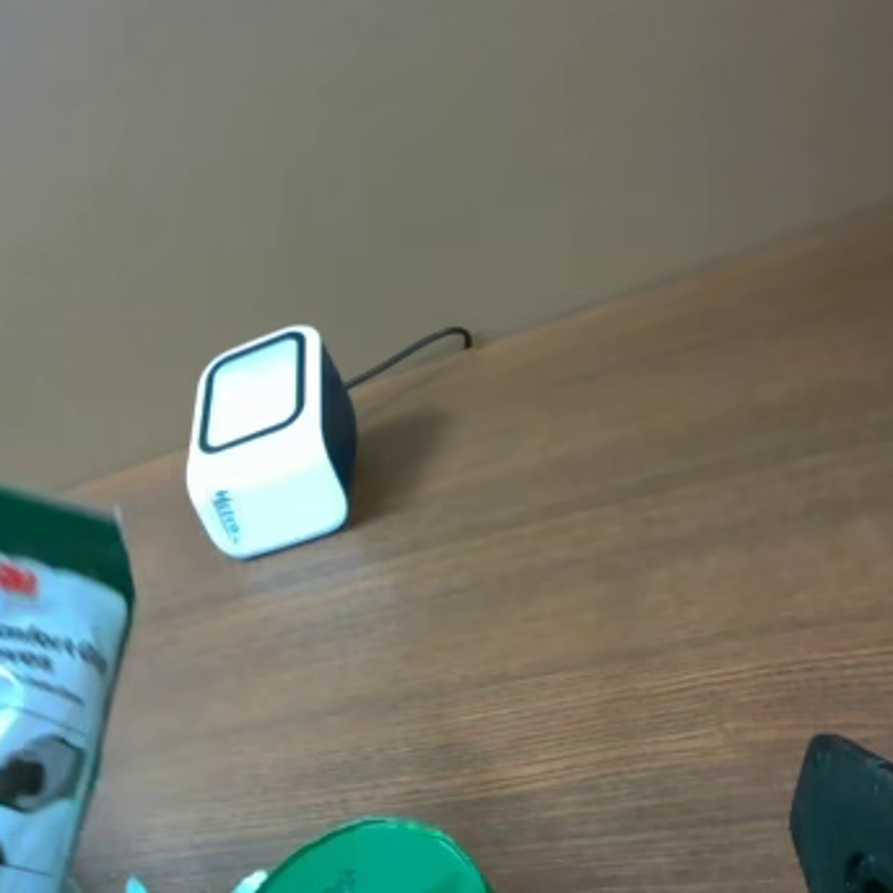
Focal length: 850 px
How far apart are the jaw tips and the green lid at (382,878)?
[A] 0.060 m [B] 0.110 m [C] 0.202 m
B
